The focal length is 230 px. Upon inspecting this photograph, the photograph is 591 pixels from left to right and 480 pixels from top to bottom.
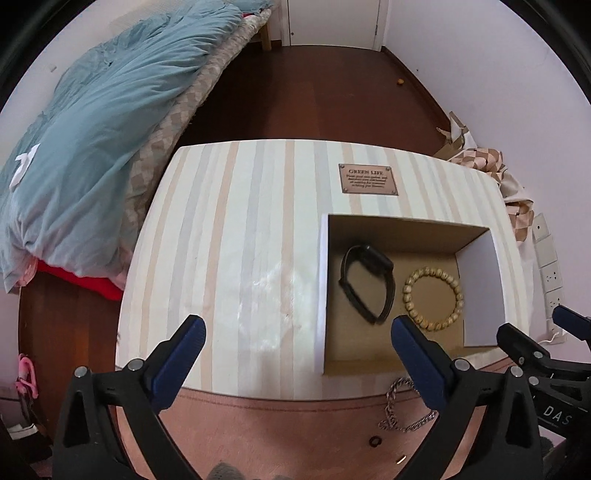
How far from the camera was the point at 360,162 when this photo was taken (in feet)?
0.93

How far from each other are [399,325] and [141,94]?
0.47 metres

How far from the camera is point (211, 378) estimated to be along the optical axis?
19.2 centimetres

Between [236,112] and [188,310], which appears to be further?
[236,112]

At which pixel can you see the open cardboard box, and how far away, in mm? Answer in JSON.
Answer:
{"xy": [480, 292], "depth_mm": 176}

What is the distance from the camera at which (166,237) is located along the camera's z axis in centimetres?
25.1

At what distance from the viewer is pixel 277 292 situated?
0.734 ft

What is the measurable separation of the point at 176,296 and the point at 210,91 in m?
0.58

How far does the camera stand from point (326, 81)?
3.696 feet

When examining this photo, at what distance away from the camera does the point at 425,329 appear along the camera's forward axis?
0.20 m

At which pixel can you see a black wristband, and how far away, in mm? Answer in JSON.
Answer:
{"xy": [366, 283], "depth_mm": 223}

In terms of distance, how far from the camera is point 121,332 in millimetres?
206

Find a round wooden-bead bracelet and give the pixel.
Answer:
[433,299]

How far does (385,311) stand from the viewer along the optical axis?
0.670ft

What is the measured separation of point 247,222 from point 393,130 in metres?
1.05

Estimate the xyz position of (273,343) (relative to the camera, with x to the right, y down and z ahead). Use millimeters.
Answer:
(-23, 89, 206)

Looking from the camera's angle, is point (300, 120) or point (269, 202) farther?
point (300, 120)

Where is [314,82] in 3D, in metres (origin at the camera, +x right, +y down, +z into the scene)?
(0.111, -1.051, 1.125)

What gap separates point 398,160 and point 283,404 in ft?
1.10

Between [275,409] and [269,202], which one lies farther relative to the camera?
[269,202]
